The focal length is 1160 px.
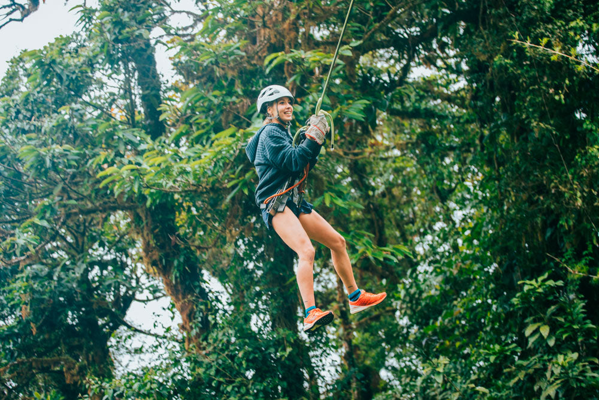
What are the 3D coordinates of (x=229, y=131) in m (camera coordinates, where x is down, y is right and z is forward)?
(-0.70, -0.71, 11.90)

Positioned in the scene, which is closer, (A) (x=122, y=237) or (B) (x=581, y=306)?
(B) (x=581, y=306)

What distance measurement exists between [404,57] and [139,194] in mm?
4131

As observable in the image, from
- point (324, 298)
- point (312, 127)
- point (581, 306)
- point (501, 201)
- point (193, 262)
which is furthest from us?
point (324, 298)

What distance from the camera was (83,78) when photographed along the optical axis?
53.1 ft

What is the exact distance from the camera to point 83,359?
16.0 metres

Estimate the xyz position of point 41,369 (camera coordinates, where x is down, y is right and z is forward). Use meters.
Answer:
(2.27, -3.47, 15.59)

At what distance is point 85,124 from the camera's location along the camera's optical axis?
48.7 ft

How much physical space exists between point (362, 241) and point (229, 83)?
3.78m

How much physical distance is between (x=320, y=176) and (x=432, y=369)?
8.11 ft

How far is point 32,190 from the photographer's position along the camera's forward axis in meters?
16.0

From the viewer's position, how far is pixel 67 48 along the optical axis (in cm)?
1623

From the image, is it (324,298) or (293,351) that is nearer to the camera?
(293,351)

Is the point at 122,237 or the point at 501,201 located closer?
the point at 501,201

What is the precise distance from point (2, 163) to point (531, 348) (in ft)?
25.1

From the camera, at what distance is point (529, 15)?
1295cm

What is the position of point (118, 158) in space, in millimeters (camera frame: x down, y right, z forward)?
(-499, -2150, 13844)

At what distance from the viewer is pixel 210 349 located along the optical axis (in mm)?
13766

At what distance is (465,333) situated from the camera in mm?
14273

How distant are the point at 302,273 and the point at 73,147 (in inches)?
372

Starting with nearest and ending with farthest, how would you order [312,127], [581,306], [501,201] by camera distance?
[312,127] < [581,306] < [501,201]

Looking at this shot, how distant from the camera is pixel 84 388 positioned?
51.6 feet

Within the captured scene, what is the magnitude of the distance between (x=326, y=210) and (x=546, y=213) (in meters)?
2.54
